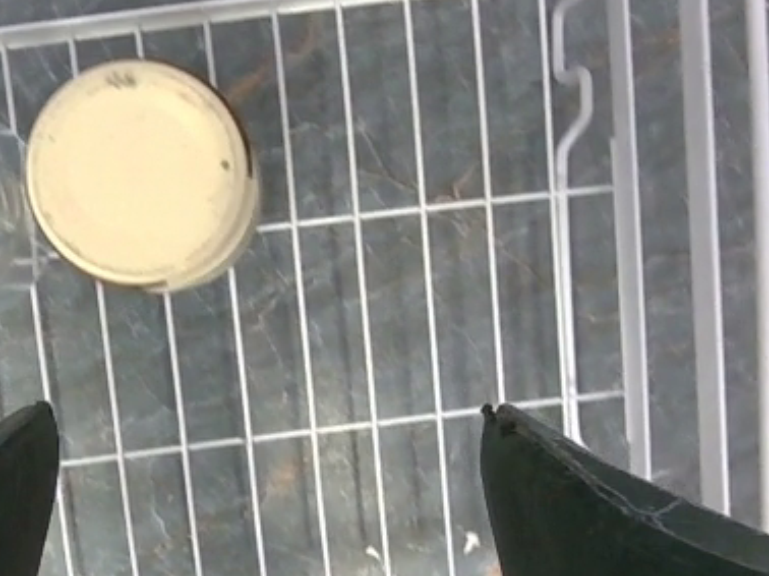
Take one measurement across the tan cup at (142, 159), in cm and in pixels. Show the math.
Physical size: about 6.6 cm
Opposite edges: (142, 60), (142, 288)
Size in pixels = 288 - 60 = 228 px
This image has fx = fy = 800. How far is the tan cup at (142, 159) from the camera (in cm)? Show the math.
Depth = focal length * physical size / size in pixels = 800 * 6.6 / 228 = 23.2 cm
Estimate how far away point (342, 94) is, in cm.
35.8
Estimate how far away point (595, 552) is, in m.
0.099
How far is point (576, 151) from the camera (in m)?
0.363
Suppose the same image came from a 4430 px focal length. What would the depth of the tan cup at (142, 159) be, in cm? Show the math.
Depth = focal length * physical size / size in pixels = 4430 * 6.6 / 228 = 128.2 cm
